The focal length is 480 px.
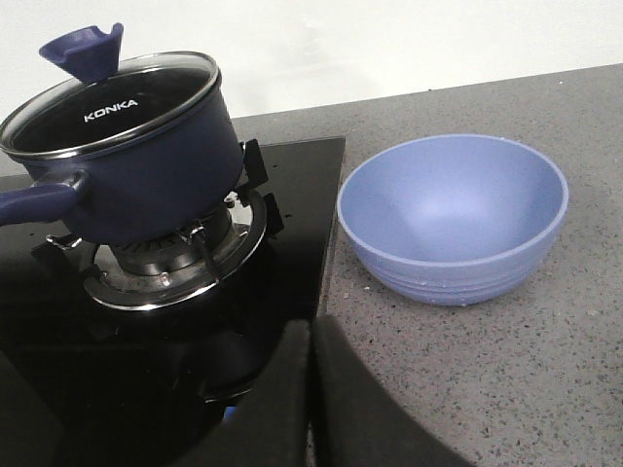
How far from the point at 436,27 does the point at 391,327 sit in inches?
15.41

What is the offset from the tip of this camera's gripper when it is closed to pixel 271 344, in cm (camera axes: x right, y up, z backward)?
(-3.2, -5.5, -22.2)

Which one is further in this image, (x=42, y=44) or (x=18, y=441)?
(x=42, y=44)

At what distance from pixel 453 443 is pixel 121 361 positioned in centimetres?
23.8

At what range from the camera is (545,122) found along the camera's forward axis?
0.50 m

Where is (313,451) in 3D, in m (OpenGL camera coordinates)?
(0.000, -0.047, -0.099)

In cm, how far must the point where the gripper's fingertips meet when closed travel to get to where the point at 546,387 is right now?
21.9

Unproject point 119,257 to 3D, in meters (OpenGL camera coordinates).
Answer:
(-0.170, -0.030, -0.416)

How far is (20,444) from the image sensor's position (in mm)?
315

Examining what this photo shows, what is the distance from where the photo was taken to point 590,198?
39.8cm

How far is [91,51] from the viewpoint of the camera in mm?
337

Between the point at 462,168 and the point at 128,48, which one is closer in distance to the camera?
the point at 462,168

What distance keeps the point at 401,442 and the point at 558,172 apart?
29.8 cm

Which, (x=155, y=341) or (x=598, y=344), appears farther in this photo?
(x=155, y=341)

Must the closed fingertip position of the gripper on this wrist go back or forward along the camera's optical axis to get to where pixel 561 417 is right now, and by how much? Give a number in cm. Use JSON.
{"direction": "forward", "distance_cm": 14.7}

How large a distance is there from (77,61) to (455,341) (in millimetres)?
325

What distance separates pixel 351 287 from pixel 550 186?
0.519 ft

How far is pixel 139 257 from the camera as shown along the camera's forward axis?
39.9 centimetres

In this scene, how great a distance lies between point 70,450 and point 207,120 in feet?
0.78

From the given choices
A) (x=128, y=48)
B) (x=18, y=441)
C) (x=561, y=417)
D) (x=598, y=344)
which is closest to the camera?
(x=561, y=417)

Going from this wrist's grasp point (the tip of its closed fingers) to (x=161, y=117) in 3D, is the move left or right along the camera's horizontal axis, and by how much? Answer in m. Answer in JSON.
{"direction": "left", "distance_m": 0.104}

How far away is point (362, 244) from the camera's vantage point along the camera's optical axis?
0.30 meters

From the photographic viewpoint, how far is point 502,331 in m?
0.32

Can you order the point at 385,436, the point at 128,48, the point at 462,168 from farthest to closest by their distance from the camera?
the point at 128,48 → the point at 462,168 → the point at 385,436

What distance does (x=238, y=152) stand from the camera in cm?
40.3

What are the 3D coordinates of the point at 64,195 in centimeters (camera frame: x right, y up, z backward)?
(-15.8, 1.8, -30.4)

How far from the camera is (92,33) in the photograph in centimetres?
36.9
